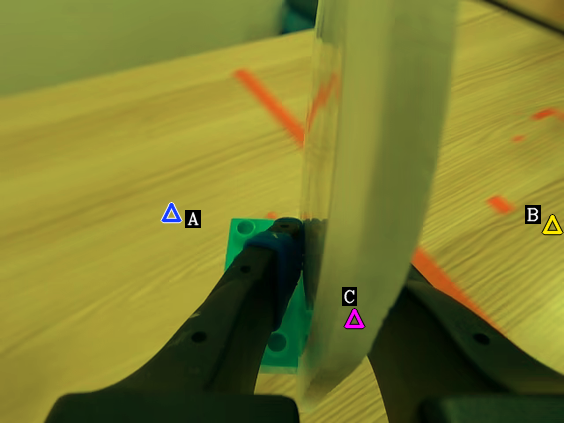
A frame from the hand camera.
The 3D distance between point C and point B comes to 321 mm.
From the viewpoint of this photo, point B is 314 mm away.
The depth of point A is 297 mm.
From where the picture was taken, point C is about 88 mm away.
